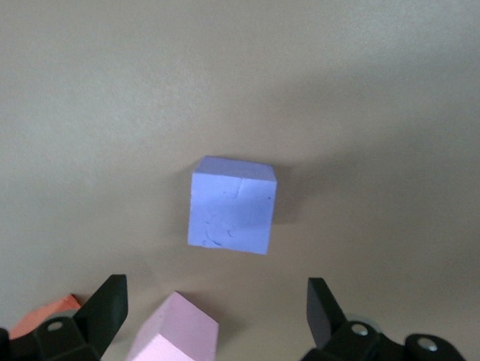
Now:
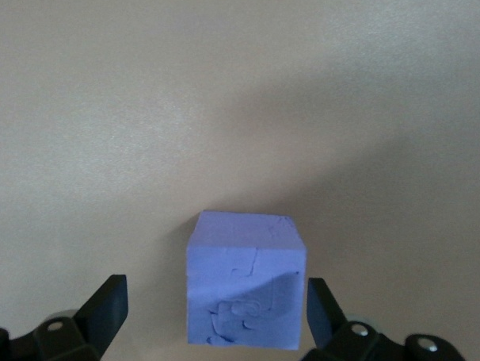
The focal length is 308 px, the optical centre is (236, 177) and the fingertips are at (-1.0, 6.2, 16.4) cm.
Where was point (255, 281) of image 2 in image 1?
[239, 202]
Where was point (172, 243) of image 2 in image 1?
[179, 180]
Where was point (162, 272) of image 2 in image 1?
[170, 202]
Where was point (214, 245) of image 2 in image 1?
[211, 173]
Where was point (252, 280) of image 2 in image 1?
[237, 201]
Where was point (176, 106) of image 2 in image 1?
[190, 73]
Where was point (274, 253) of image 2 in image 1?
[254, 182]
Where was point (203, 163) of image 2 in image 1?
[208, 118]
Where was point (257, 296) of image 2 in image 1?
[240, 213]
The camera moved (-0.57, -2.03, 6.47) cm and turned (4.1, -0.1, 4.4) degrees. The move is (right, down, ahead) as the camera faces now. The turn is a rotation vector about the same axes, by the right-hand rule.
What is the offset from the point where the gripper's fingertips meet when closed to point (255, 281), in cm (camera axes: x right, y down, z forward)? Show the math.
Same point in image 1: (239, 202)
Lens distortion: small
Without the rotation = (239, 202) rotated by (-4.1, 0.1, -4.4) degrees = (242, 224)
Shift in y = 224 - 281 = -57 px
Pixels from centre = 224 - 177 = 47 px
Depth = (focal length * move down - pixels from centre * move ahead) / shift = (308 * (-2.03) - 47 * 6.47) / (-57) = (-625.24 - 304.09) / (-57) = -929.33 / (-57) = 16.3 cm
Right of the camera = (x - centre x) * depth / focal length = (255 - 236) * 16.3 / 308 = 1.0 cm
Down from the camera = (y - centre y) * depth / focal length = (281 - 177) * 16.3 / 308 = 5.5 cm
Offset = (right, down, depth) - fingertips = (1.0, 5.5, 16.3) - (-1.0, 6.2, 16.4) = (2.0, -0.7, -0.1) cm
Would the fingertips close on that exact spot? maybe
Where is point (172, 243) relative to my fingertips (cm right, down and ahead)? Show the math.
Same point in image 1: (179, 180)
Lens distortion: small
Without the rotation = (179, 180) rotated by (-4.1, 0.1, -4.4) degrees = (181, 206)
Shift in y = 206 - 243 = -37 px
Pixels from centre = 206 - 177 = 29 px
Depth = (focal length * move down - pixels from centre * move ahead) / shift = (308 * (-2.03) - 29 * 6.47) / (-37) = (-625.24 - 187.63) / (-37) = -812.87 / (-37) = 22.0 cm
Right of the camera = (x - centre x) * depth / focal length = (172 - 236) * 22.0 / 308 = -4.6 cm
Down from the camera = (y - centre y) * depth / focal length = (243 - 177) * 22.0 / 308 = 4.7 cm
Offset = (right, down, depth) - fingertips = (-4.6, 4.7, 22.0) - (-1.0, 6.2, 16.4) = (-3.6, -1.5, 5.6) cm
Would the fingertips close on that exact spot? no
